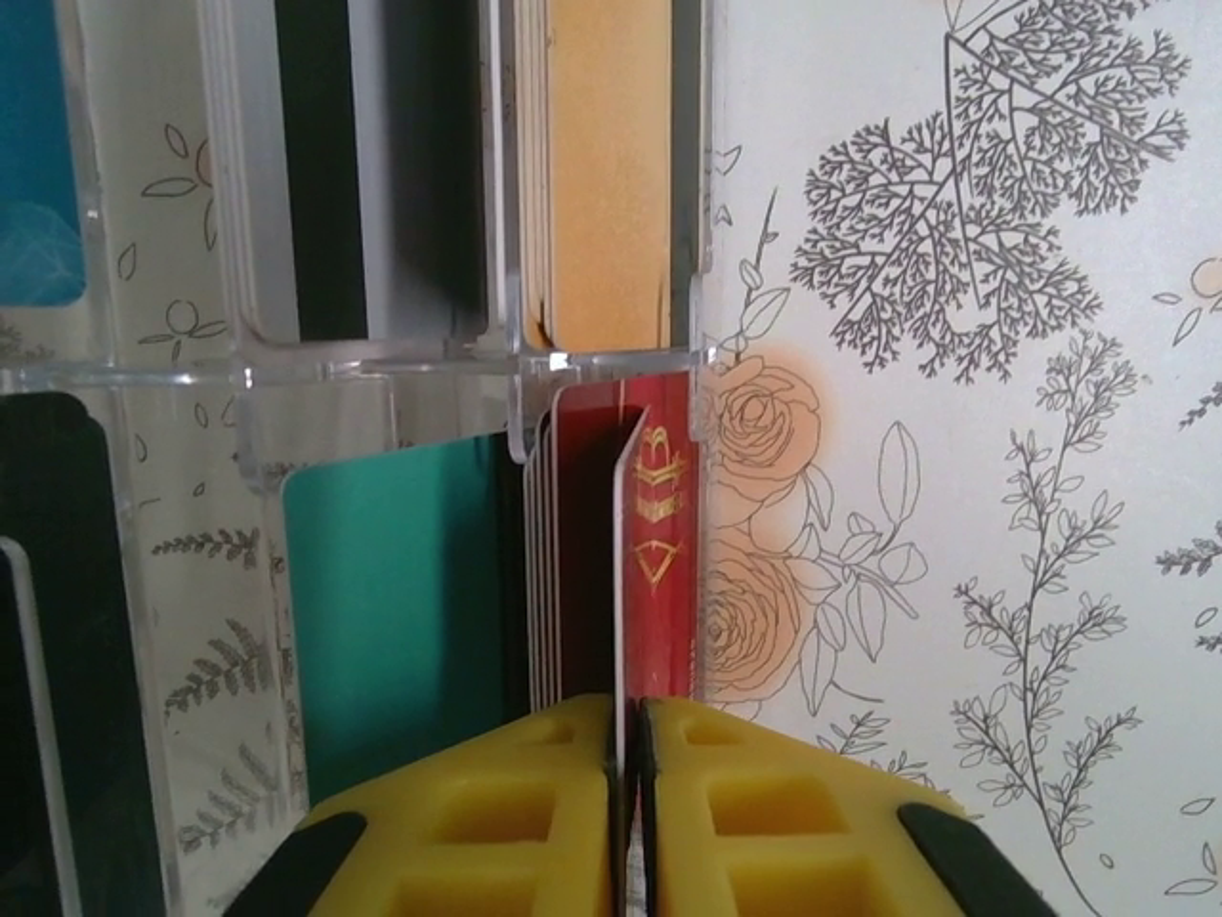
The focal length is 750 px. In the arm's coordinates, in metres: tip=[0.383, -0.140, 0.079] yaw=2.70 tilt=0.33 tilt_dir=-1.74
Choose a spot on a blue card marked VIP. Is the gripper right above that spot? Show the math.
Blue card marked VIP: at (41, 220)
Spot straight below the gripper: (656, 581)
Offset right in the picture ≈ -0.060 m
Offset up in the picture ≈ 0.062 m
Picture right, in the arm's axes = (cos(yaw), sin(yaw)) = (cos(2.70), sin(2.70)) = (-0.904, 0.427)
Picture up, in the arm's axes = (-sin(yaw), cos(yaw)) = (-0.427, -0.904)
Move = offset right * picture right + offset up * picture up = -0.060 * (-0.904, 0.427) + 0.062 * (-0.427, -0.904) = (0.028, -0.082) m
Target = tip + move = (0.383, -0.140) + (0.028, -0.082) = (0.411, -0.222) m
Distance to move = sqrt(0.028^2 + (-0.082)^2) = 0.087 m
Lined up (within 0.02 m)? 0.087 >= 0.02, so no
